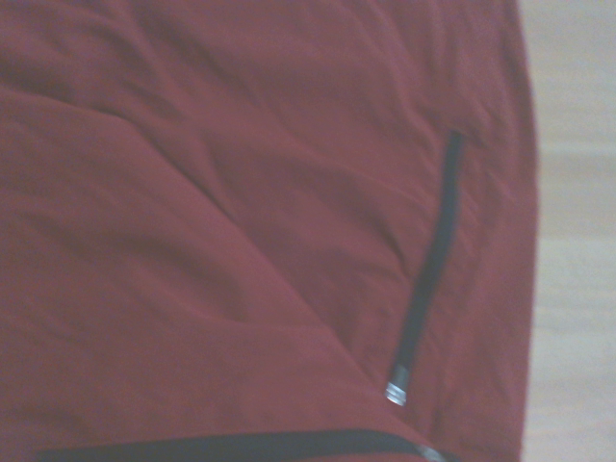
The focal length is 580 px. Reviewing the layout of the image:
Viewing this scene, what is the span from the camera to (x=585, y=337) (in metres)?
0.407

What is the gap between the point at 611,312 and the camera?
421 millimetres

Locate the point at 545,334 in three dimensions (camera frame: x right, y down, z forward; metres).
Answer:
(0.161, 0.070, 0.399)

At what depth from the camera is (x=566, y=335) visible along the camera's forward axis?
15.87 inches

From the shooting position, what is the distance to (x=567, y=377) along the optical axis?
0.394m

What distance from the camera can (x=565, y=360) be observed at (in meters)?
0.397

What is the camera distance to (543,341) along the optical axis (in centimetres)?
39.7

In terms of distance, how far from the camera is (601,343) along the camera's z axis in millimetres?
410

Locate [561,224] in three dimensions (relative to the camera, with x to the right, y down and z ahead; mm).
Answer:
(185, -5, 429)

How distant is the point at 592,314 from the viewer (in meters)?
0.415

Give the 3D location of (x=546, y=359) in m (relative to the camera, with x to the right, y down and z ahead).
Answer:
(0.159, 0.086, 0.393)

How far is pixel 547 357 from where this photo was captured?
39.4cm
